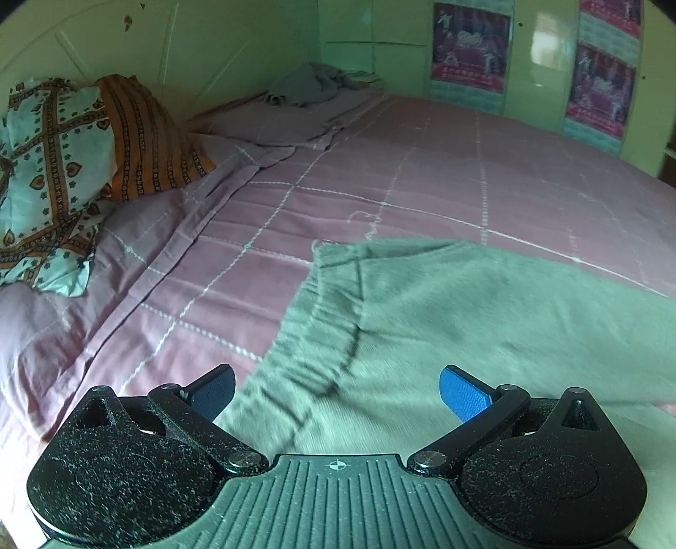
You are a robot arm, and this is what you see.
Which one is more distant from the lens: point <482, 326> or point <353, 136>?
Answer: point <353, 136>
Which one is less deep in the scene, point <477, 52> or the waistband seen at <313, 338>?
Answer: the waistband seen at <313, 338>
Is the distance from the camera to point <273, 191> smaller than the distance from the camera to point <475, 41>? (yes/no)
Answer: yes
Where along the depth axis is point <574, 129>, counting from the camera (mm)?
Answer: around 1192 millimetres
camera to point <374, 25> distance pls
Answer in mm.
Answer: around 1191 millimetres
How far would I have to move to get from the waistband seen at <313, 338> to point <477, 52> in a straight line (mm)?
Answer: around 1675 millimetres
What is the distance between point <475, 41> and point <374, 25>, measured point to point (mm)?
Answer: around 526 millimetres
